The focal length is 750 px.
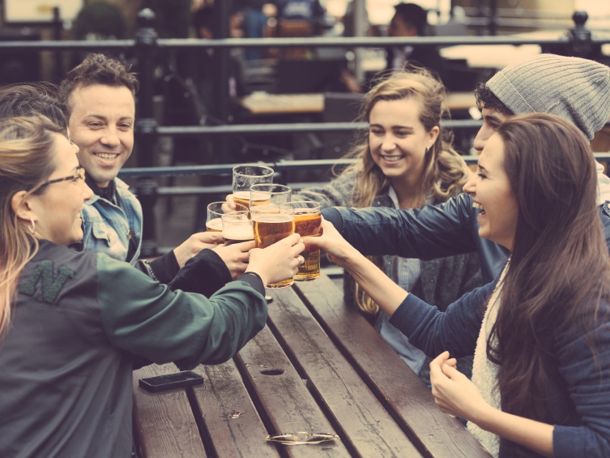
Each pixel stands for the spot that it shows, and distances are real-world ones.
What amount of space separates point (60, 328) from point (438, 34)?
23.0ft

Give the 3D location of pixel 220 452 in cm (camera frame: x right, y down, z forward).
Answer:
(-17, 46, 155)

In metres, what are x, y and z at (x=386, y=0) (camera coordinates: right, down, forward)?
(1.74, -4.91, 16.19)

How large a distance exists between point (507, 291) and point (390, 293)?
49cm

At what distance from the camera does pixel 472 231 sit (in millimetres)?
2462

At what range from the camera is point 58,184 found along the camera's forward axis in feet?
4.94

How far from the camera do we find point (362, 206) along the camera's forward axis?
2803 millimetres

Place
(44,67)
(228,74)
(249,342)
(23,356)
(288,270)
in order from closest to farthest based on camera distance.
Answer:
(23,356)
(288,270)
(249,342)
(228,74)
(44,67)

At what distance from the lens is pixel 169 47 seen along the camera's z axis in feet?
13.4

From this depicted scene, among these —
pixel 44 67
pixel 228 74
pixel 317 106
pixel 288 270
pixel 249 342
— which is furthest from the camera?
pixel 44 67

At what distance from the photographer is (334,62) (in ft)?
22.2

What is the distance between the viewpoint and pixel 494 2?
33.5 ft

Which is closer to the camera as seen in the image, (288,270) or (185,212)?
(288,270)

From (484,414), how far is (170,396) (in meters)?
0.74

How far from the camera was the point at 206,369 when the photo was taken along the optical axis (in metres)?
1.97

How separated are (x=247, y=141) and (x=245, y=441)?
486cm

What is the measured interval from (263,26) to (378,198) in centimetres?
782

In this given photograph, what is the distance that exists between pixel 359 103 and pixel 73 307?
3.66 metres

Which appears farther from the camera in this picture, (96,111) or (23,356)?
(96,111)

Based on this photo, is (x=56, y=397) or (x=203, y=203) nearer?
(x=56, y=397)

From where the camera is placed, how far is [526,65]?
6.73 ft

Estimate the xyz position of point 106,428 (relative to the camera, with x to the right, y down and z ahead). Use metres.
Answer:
(-0.39, 0.40, 1.48)

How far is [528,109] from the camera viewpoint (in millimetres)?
2017
